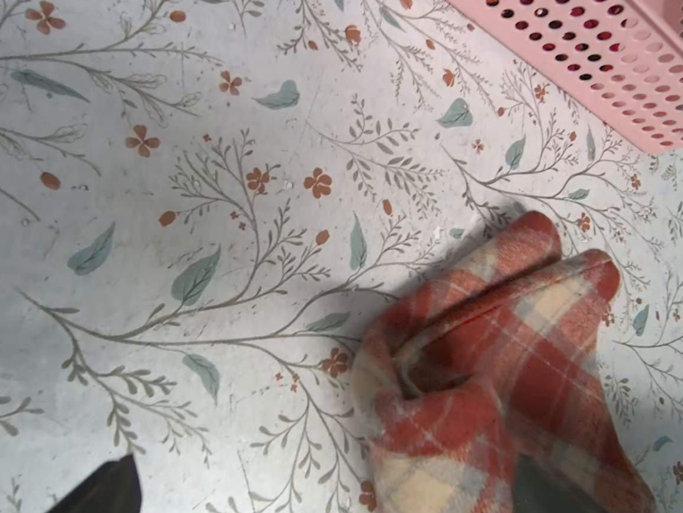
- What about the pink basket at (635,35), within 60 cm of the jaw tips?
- Yes
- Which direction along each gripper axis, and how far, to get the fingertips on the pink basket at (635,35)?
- 21.0 cm right, 8.9 cm up, 23.5 cm forward
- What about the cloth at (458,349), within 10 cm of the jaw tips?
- No
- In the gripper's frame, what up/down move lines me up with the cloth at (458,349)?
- 6.9 cm down
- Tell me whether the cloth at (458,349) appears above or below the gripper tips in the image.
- Above
